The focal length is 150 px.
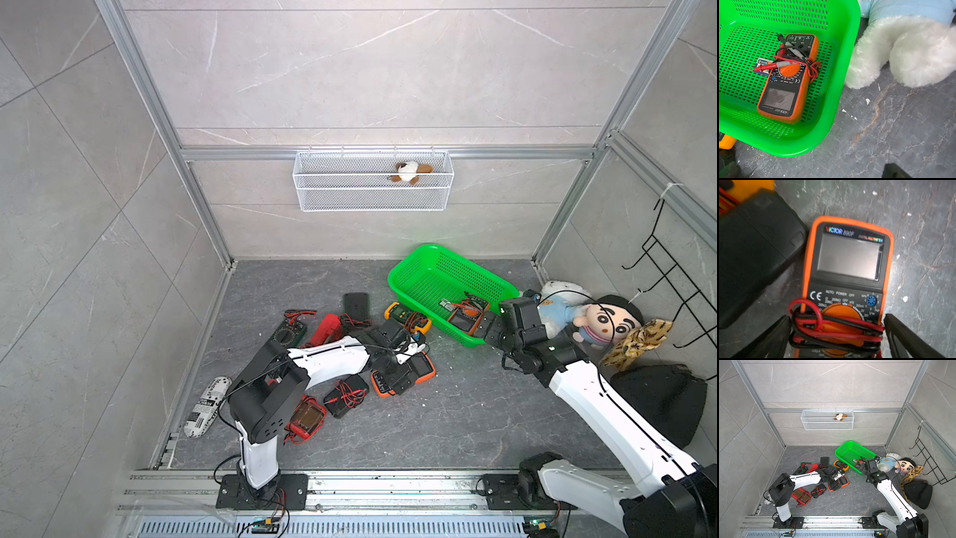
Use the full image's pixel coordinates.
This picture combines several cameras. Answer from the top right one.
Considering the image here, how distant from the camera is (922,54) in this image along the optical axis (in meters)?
0.171

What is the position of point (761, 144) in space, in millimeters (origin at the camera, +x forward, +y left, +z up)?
(184, 100, -67)

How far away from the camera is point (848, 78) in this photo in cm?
25.1

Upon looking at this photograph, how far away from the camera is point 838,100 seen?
19.8cm

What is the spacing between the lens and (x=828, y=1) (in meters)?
0.264

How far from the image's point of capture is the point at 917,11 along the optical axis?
24.4 cm

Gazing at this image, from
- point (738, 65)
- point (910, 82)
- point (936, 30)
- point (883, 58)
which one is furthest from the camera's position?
point (738, 65)

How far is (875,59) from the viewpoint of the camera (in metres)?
0.251

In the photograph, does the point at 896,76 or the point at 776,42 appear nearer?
the point at 896,76

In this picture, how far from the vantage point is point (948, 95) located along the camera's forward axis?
296 millimetres

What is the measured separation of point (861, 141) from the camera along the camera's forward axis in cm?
27.8

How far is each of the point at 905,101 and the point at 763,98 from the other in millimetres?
258

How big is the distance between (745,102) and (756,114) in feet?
0.143

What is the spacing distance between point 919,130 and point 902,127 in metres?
0.027

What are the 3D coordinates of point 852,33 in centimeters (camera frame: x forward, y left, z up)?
(22.3, -2.0, 7.7)

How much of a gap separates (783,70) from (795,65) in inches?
0.99

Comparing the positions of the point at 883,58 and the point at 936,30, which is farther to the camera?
the point at 883,58

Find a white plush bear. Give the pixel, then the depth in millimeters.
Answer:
(909, 47), 180 millimeters
